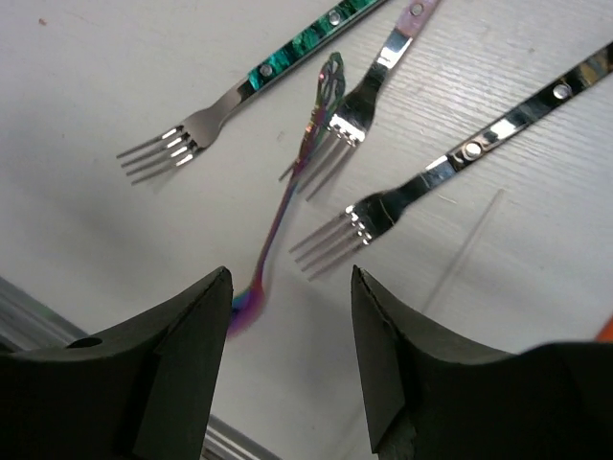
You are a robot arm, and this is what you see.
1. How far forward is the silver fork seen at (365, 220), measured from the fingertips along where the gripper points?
Approx. 6.4 centimeters
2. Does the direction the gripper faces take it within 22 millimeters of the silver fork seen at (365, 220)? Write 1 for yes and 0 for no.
0
